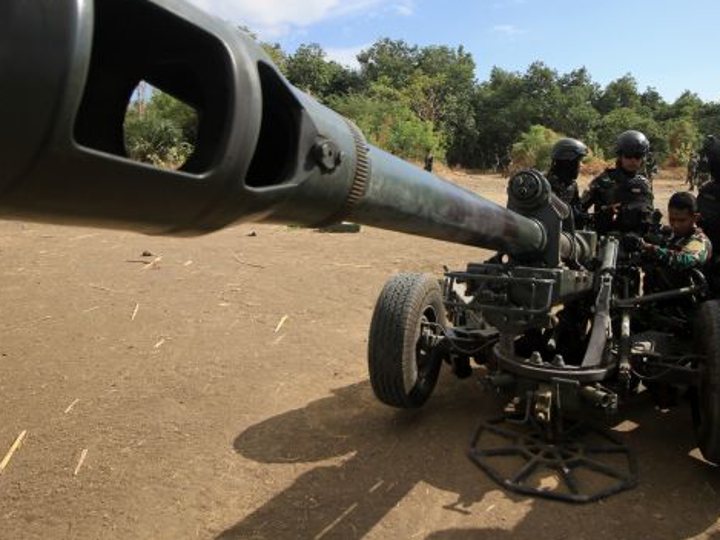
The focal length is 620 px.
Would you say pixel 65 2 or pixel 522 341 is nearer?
pixel 65 2

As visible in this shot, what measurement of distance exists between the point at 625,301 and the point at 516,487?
154cm

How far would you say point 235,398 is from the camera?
4.66 metres

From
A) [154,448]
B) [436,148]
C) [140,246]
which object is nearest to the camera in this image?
[154,448]

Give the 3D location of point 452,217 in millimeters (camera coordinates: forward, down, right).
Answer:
(2319, -200, 346)

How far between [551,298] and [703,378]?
3.07 feet

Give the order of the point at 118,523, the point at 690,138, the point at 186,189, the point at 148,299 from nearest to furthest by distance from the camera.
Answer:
the point at 186,189 → the point at 118,523 → the point at 148,299 → the point at 690,138

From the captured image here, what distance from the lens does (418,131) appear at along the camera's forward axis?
30.7 metres

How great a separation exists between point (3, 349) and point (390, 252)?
6161 millimetres

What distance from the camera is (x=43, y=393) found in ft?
15.3

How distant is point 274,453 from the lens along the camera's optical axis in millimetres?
3885

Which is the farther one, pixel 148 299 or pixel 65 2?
pixel 148 299

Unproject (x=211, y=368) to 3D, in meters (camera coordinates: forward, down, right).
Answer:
(5.21, 0.82, -1.23)

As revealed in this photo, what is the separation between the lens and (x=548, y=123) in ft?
140

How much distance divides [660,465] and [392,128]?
29406 mm

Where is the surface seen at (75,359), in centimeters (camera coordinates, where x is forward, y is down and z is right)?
(530, 75, -239)

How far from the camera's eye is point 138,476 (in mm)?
3612

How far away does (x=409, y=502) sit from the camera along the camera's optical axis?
3393mm

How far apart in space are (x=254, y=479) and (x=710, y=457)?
2.49 metres

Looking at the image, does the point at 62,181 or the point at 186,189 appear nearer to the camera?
the point at 62,181

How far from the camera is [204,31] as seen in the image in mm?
1105

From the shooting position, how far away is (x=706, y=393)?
3.43 metres

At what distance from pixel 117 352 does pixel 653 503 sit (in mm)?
4300
